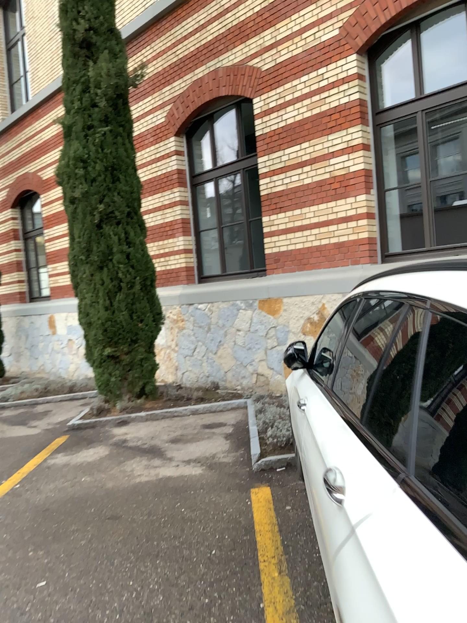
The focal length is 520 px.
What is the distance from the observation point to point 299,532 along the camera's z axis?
10.3ft

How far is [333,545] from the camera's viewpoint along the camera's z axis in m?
1.44

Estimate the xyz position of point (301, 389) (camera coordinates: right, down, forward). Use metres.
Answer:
(0.33, 0.41, 2.51)

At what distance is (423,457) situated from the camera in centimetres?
104

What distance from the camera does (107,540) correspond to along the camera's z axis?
3.29m

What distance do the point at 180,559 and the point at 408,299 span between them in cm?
228

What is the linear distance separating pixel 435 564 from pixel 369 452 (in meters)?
0.51

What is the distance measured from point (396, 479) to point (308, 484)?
0.85 m

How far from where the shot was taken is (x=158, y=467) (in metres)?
4.64

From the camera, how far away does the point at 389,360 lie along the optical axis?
138 centimetres

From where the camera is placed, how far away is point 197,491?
3.96 metres

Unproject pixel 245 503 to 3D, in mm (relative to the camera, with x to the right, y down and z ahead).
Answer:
(93, 1393, 3633)

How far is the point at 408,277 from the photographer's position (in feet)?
5.22

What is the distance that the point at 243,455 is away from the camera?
4770mm

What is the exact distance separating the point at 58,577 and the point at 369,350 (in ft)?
7.63

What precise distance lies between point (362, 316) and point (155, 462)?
3428mm

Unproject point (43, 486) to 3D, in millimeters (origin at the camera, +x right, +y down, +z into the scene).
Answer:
(-1619, 1561, 4453)
